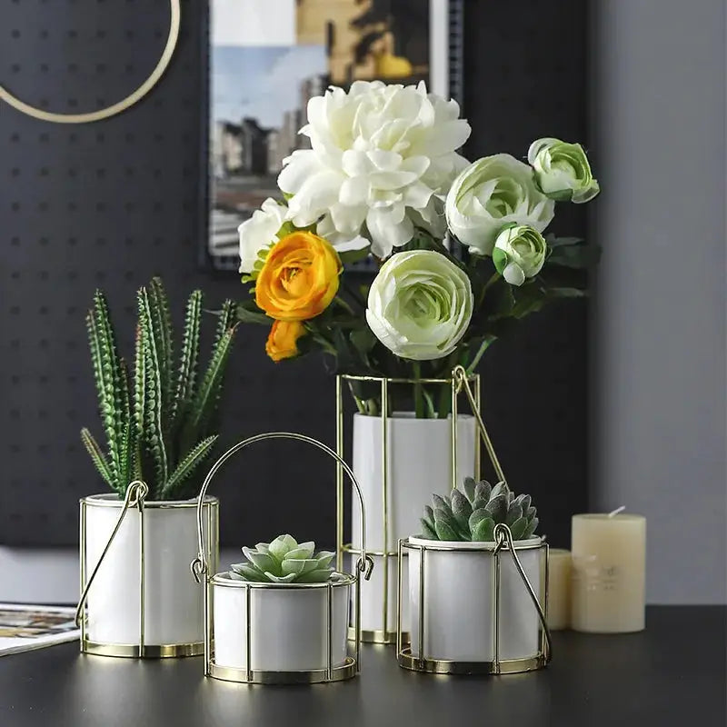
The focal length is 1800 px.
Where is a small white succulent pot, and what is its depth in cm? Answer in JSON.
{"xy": [281, 604], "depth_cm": 106.2}
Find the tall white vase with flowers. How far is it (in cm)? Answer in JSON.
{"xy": [414, 281], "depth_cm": 111.6}
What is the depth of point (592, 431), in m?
1.43
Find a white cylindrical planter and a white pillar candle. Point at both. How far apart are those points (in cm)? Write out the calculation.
White cylindrical planter: at (403, 491), depth ~ 117.8 cm
White pillar candle: at (608, 572), depth ~ 123.1 cm
Offset in the image plane ~ 15.3 cm
Depth offset = 123.1 - 117.8 = 5.3 cm
Straight-line distance = sqrt(offset in the image plane**2 + depth offset**2) = sqrt(15.3**2 + 5.3**2) = 16.2 cm
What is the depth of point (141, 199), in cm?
141.9
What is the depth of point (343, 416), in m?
1.40
